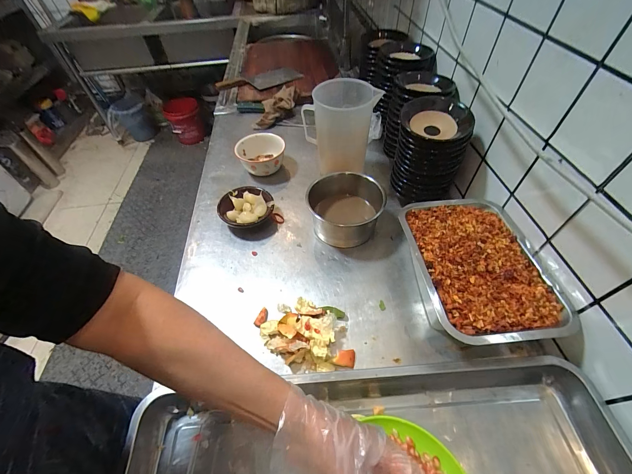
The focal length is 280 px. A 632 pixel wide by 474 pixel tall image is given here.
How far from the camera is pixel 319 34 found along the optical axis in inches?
56.90

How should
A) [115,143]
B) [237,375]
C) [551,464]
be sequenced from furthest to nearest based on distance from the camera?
[115,143] → [551,464] → [237,375]

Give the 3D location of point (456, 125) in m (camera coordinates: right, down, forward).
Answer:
(0.253, -0.201, 0.504)

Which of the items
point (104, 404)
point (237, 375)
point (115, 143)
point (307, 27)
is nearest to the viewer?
point (237, 375)

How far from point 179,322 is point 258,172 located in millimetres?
507

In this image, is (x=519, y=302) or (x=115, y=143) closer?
(x=519, y=302)

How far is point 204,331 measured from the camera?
0.279 m

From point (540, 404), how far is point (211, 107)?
8.368 feet

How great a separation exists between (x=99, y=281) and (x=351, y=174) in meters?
0.480

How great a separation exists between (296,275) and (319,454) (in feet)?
1.042

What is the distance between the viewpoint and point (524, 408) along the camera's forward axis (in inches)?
15.10

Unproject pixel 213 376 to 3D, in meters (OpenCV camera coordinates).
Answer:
(-0.099, 0.134, 0.270)

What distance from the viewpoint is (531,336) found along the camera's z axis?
351 mm

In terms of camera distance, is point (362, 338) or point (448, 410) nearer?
point (448, 410)

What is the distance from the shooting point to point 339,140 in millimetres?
674

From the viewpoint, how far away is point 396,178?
626mm

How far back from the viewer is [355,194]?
62.4cm

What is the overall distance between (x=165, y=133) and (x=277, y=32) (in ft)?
4.094

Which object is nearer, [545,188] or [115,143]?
[545,188]

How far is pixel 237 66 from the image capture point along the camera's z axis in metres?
1.260

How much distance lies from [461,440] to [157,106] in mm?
2572

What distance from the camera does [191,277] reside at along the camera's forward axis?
0.552 meters

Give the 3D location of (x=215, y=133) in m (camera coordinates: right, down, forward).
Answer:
(-0.310, -0.317, 0.863)
